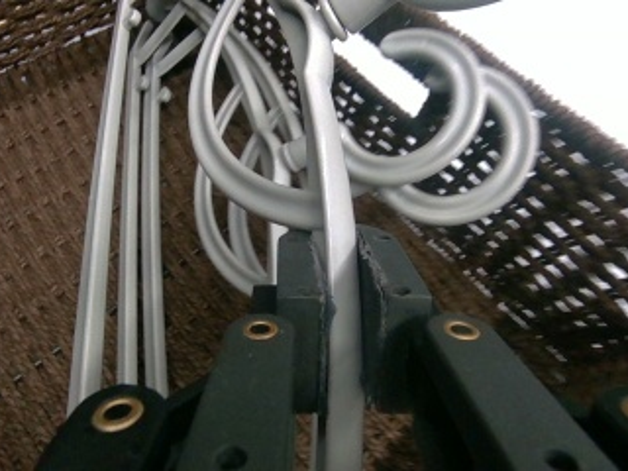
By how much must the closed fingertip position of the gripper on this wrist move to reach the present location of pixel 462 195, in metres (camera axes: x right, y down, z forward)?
(0.052, -0.023, 0.053)

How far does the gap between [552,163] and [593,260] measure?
0.154ft

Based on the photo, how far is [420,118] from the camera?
21.6 centimetres

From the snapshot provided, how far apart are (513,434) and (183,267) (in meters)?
0.211

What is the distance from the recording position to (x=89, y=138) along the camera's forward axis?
26.2 cm

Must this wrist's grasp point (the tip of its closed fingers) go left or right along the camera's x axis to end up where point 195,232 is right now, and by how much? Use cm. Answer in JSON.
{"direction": "left", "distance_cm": 7.5}

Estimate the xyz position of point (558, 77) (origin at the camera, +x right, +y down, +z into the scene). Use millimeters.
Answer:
(208, -135, 371)

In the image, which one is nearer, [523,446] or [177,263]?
[523,446]

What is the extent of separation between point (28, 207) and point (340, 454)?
23.6cm

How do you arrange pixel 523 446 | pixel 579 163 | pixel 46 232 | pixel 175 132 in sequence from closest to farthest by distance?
pixel 523 446 < pixel 579 163 < pixel 46 232 < pixel 175 132

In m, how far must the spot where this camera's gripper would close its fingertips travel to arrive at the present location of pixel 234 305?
0.131

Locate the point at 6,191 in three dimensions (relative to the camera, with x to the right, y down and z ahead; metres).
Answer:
(-0.180, -0.026, 0.240)

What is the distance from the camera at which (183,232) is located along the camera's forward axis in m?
0.246

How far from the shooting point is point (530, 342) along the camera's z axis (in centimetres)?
23.8

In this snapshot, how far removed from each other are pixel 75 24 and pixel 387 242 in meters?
0.299

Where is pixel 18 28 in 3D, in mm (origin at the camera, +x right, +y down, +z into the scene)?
(-189, -133, 263)

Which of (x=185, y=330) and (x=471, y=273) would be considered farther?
(x=471, y=273)

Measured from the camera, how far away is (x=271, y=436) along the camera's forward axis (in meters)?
0.051

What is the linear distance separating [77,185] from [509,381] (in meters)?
0.257

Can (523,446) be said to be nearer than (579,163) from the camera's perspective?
Yes

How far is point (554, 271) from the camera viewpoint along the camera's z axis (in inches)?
8.19

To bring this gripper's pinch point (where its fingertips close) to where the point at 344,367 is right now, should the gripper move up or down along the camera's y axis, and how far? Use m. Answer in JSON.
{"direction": "down", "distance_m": 0.020}

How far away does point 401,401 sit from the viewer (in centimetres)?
8.0

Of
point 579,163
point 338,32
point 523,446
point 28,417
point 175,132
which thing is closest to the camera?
point 523,446

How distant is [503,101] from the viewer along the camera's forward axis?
165 millimetres

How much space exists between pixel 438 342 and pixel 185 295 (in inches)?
7.35

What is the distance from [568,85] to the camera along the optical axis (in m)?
0.367
